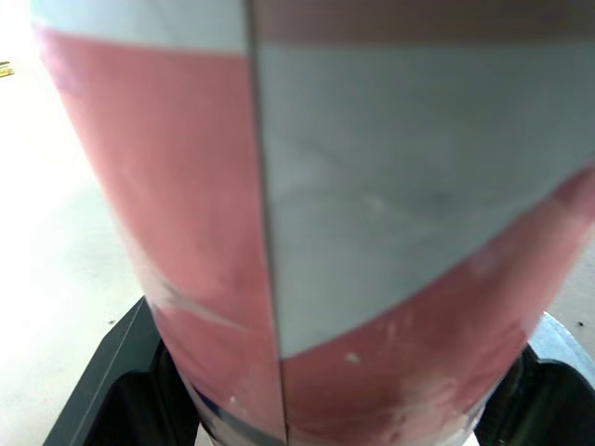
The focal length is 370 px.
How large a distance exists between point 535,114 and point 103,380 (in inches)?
2.99

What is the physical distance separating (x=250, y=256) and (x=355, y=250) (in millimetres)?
15

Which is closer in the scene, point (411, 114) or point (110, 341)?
point (411, 114)

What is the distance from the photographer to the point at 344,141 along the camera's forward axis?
4.5 centimetres

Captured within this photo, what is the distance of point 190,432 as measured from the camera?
71 millimetres

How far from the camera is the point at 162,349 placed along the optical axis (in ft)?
0.211

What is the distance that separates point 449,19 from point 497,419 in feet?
0.224

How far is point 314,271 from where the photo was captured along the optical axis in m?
0.051

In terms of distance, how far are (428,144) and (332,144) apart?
0.012m

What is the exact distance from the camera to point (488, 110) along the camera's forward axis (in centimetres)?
4.5

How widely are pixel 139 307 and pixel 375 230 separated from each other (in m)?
0.050

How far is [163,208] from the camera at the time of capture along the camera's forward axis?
54 mm

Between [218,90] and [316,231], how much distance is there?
0.070ft

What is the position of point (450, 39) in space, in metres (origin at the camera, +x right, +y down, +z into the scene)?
(0.018, -0.021, 0.042)

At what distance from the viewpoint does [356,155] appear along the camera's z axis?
1.78 inches

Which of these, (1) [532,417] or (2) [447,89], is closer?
(2) [447,89]

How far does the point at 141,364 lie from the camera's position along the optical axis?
0.062 m

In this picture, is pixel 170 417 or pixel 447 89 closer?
pixel 447 89

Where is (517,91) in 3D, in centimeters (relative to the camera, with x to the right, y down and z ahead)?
(2.8, -1.6, 4.5)

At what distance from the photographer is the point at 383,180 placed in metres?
0.047

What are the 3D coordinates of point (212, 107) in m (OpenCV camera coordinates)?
(-0.010, -0.014, 0.045)
